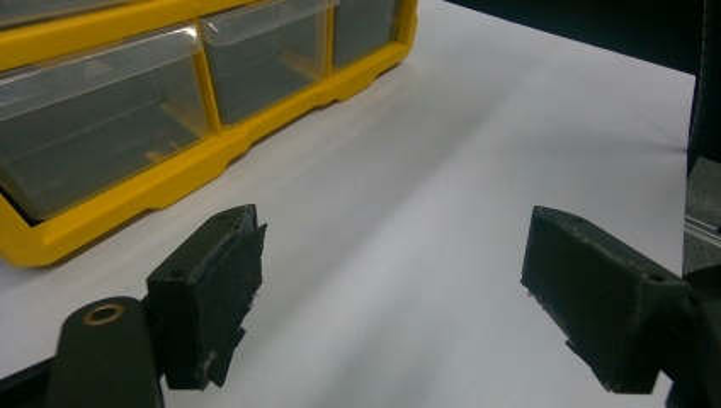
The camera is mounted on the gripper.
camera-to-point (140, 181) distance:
235 millimeters
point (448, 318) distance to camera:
216 millimeters
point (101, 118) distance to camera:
200 millimeters
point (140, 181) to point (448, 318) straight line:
210 millimeters
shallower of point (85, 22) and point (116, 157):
Point (85, 22)
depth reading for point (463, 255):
249 millimeters
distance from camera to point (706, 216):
1310 millimeters
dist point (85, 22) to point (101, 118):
51 millimeters
